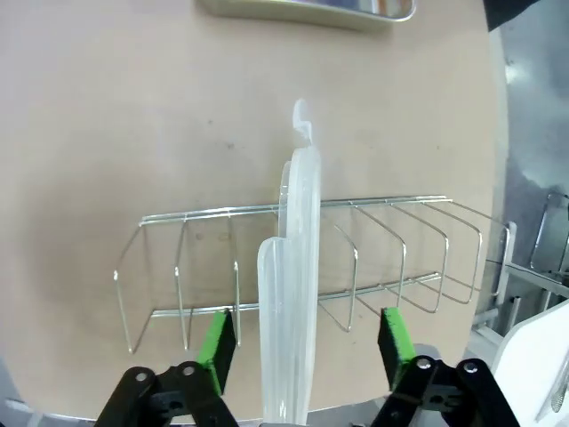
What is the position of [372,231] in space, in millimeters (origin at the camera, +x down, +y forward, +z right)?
(9, 301, 84)

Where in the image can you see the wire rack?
(374, 258)

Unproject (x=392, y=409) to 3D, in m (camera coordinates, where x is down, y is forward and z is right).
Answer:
(0.053, 0.077, 0.030)

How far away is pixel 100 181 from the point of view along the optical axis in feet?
0.79

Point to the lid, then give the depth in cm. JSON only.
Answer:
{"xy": [297, 294], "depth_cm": 12.4}

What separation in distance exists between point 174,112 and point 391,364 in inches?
9.32

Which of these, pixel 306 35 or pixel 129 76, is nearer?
pixel 129 76

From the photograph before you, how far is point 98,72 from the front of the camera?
22.2cm

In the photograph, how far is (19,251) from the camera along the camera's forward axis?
0.23 metres

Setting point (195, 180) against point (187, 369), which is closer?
point (187, 369)

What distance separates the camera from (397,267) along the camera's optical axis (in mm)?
316

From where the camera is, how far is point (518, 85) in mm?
1352

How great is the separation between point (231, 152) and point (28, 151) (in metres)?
0.19

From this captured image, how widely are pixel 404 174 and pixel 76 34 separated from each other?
0.34 m

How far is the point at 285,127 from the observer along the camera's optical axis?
0.27m

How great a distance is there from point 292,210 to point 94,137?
20.8 centimetres

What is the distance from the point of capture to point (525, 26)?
129.3 centimetres

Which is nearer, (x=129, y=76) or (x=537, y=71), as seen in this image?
(x=129, y=76)

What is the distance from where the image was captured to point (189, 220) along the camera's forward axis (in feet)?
0.86
